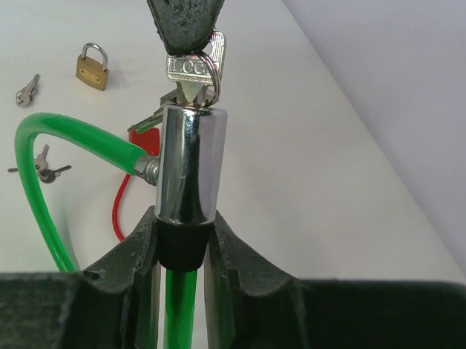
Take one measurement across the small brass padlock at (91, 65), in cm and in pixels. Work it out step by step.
True span: about 3.6 cm
Edges: (77, 62), (108, 69)
Span in pixels = sqrt((108 - 77)^2 + (69 - 62)^2) = 32 px
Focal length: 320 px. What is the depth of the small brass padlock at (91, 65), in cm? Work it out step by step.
Distance = focal length * true span / span in pixels = 320 * 3.6 / 32 = 36.0 cm
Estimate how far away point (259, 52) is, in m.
0.54
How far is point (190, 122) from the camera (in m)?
0.10
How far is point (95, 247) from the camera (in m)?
0.31
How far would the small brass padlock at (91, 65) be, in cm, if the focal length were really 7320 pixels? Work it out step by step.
Distance = focal length * true span / span in pixels = 7320 * 3.6 / 32 = 823.5 cm
